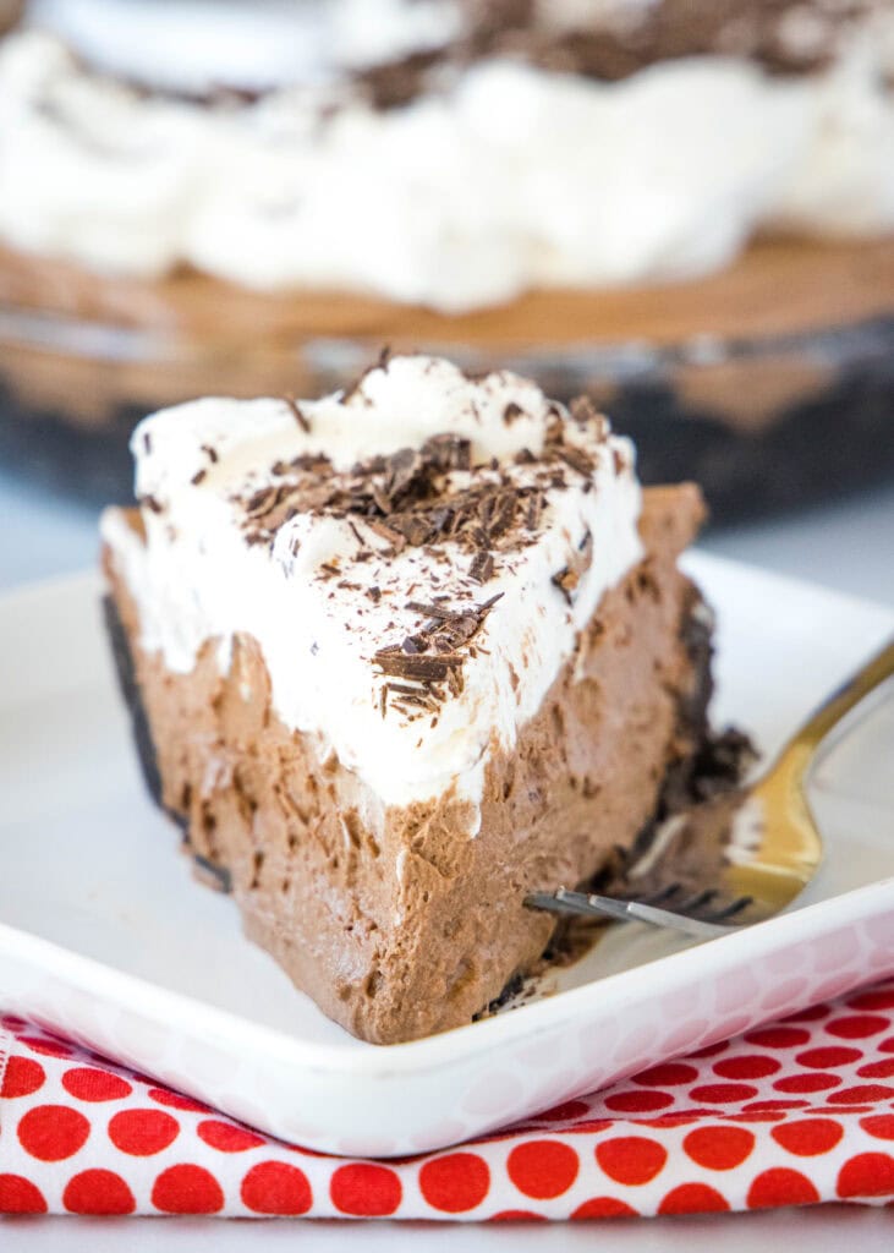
How wide is the whipped cream topping at pixel (x=369, y=568) where the fingers would close on it?
(A) 16.4 cm
(B) 34.1 cm
(C) 7.9 cm
(D) 3.8 cm
C
From the camera, how far is the whipped cream topping at pixel (x=369, y=568)?
(A) 38.0 cm
(B) 81.8 cm
(C) 55.8 cm
A
